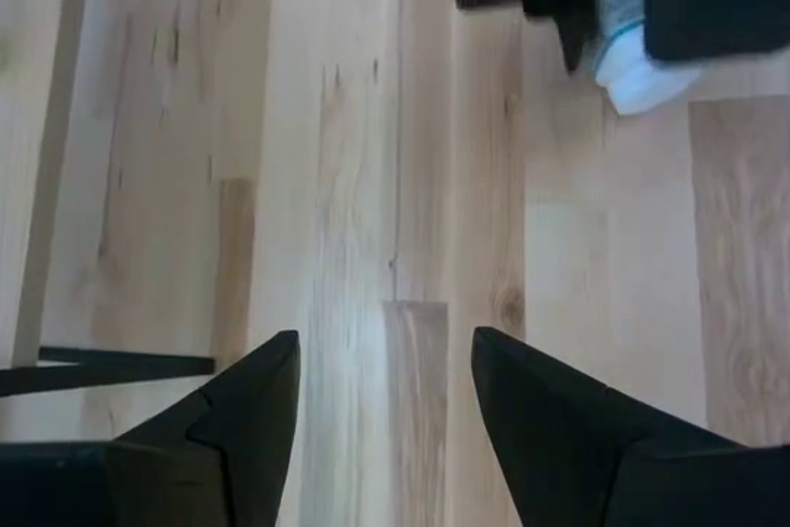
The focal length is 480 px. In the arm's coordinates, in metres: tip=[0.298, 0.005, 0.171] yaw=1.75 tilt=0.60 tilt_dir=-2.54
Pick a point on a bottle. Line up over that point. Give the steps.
Bottle: pixel (644, 82)
Going straight down, the gripper lands at: (441, 359)
Gap right in the picture ≈ 0.116 m
Gap up in the picture ≈ 0.145 m
Picture right, in the arm's axes = (cos(yaw), sin(yaw)) = (cos(1.75), sin(1.75)) = (-0.178, 0.984)
Picture up, in the arm's axes = (-sin(yaw), cos(yaw)) = (-0.984, -0.178)
Move = gap right × picture right + gap up × picture up = 0.116 × (-0.178, 0.984) + 0.145 × (-0.984, -0.178) = (-0.163, 0.088) m
Goal = tip + move = (0.298, 0.005) + (-0.163, 0.088) = (0.135, 0.093) m
Length of the move = √((-0.163)² + 0.088²) = 0.185 m
Lined up before moving (within 0.02 m)? 0.185 ≥ 0.02, so no
